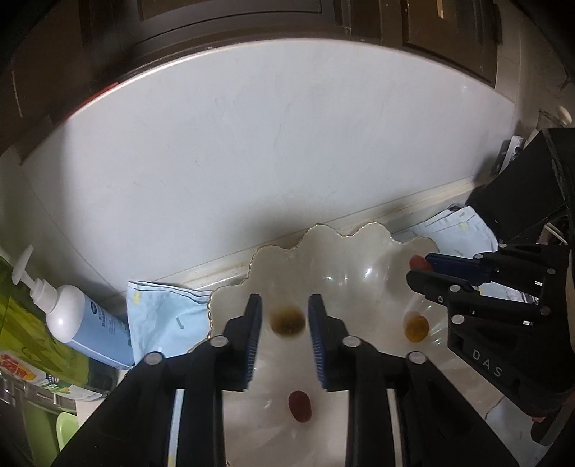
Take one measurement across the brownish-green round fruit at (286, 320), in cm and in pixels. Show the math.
Actual size ≈ 3.2 cm
Edge pixels: (286, 305), (286, 337)
Size in pixels = 337 - 305 = 32 px
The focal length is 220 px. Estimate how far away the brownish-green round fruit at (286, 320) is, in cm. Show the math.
Depth = focal length * actual size / size in pixels = 220 * 3.2 / 32 = 22.0 cm
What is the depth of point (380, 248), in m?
0.22
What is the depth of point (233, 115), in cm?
13.0
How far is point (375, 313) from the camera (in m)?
0.22
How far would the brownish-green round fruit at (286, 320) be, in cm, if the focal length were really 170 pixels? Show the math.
Depth = focal length * actual size / size in pixels = 170 * 3.2 / 32 = 17.0 cm
